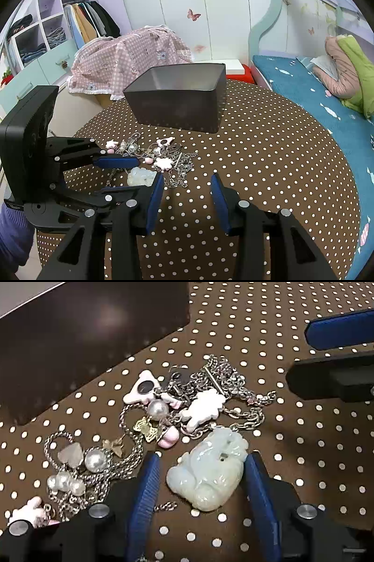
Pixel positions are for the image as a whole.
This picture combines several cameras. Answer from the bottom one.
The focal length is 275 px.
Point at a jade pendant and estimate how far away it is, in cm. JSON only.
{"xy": [209, 474], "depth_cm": 11.6}
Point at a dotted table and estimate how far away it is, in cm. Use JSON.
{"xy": [358, 483], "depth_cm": 12.0}
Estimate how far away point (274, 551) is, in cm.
6.4
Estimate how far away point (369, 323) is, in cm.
11.9
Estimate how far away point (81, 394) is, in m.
0.156
